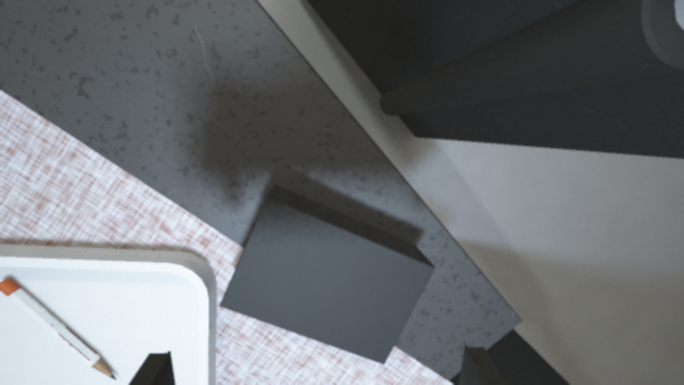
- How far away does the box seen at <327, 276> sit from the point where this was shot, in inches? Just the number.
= 8.4
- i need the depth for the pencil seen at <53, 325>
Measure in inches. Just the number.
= 9.5
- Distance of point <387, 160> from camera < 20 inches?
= Yes.
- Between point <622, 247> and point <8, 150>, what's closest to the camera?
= point <8, 150>
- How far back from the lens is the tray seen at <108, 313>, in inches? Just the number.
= 9.9
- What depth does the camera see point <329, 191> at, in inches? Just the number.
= 9.9
